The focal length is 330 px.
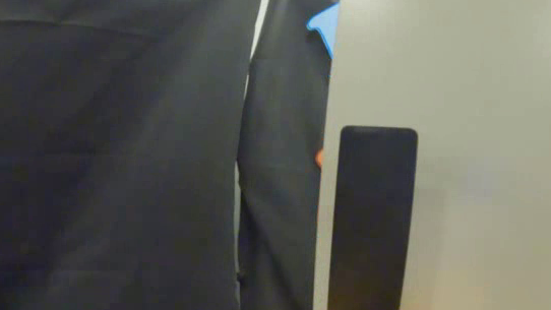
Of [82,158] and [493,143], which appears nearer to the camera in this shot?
[493,143]

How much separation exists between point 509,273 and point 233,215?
0.965 m

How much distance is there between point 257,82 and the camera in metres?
1.049

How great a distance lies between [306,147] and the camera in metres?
0.953

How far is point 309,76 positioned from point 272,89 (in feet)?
0.422

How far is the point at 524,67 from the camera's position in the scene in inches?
4.88

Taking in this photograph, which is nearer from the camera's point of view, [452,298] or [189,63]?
[452,298]

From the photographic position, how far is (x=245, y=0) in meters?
1.023

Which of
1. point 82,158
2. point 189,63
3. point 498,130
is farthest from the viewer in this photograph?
point 189,63

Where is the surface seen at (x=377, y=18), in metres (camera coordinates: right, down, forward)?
(0.059, -0.100, 0.184)

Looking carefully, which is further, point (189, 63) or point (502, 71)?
point (189, 63)

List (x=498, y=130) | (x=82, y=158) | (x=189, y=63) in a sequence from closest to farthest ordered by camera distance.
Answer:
(x=498, y=130)
(x=82, y=158)
(x=189, y=63)

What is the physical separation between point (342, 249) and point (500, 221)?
0.083 m

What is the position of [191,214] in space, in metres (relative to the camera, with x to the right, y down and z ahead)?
(-0.261, 0.197, 0.953)

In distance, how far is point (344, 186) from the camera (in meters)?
0.120

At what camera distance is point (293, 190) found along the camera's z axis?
95.6cm

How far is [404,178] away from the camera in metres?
0.112

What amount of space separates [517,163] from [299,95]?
88.4 centimetres

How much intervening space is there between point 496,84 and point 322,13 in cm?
93.5

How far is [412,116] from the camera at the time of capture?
6.34 inches

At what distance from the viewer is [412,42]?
6.57 inches

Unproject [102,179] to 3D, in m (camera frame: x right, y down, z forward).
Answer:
(-0.488, 0.059, 0.810)

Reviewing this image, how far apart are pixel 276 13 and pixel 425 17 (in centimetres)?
102.9
